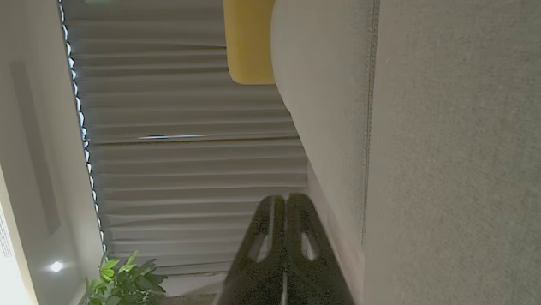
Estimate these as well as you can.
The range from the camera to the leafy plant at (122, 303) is 333.9 centimeters.
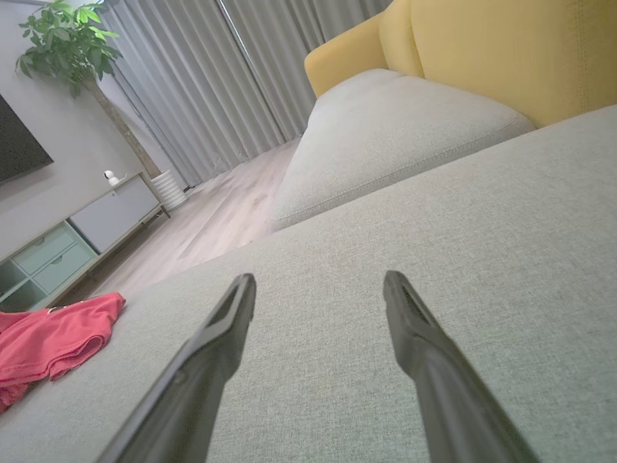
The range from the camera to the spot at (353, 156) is 68.6 centimeters.
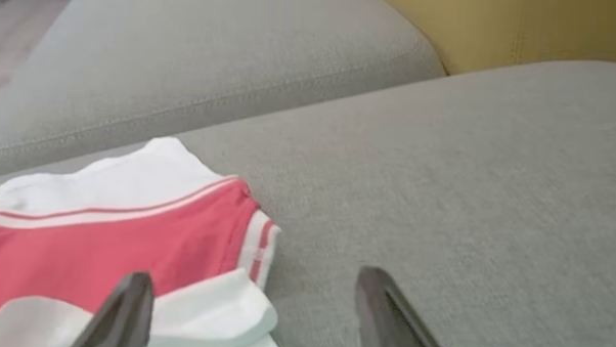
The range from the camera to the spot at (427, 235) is 24.1 centimeters.
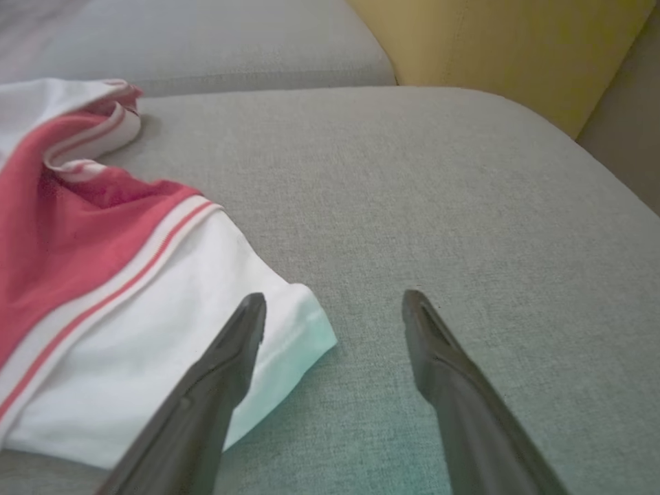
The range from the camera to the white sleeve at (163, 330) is 14.6 centimeters.
